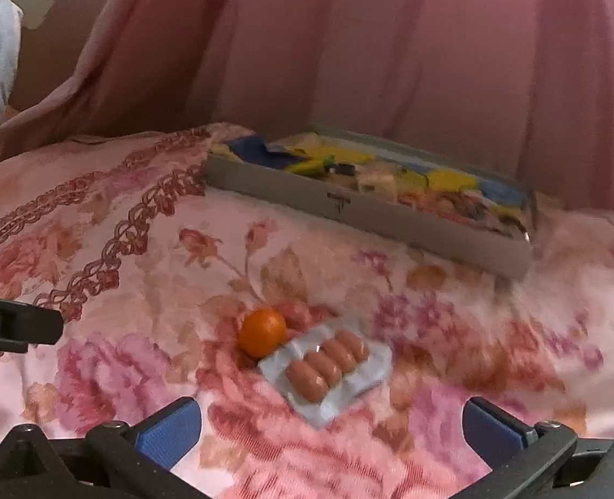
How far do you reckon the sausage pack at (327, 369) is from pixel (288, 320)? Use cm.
6.1 cm
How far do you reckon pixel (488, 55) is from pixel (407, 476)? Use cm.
61.1 cm
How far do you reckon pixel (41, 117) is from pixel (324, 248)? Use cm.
55.3 cm
